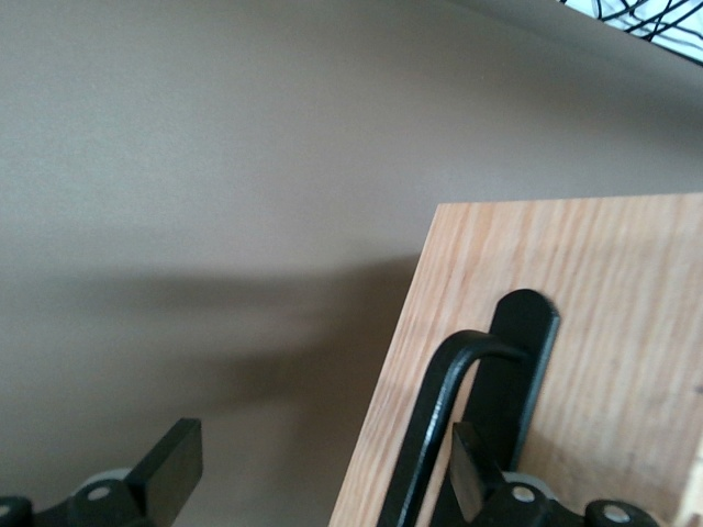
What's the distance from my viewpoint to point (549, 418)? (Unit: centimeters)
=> About 14.2 centimeters
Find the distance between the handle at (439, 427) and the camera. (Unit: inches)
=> About 5.5 inches
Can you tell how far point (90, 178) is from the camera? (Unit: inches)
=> About 12.2 inches
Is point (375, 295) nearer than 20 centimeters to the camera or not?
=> No
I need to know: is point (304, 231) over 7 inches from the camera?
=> Yes
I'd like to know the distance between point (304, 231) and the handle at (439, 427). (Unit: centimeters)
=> About 27.2 centimeters
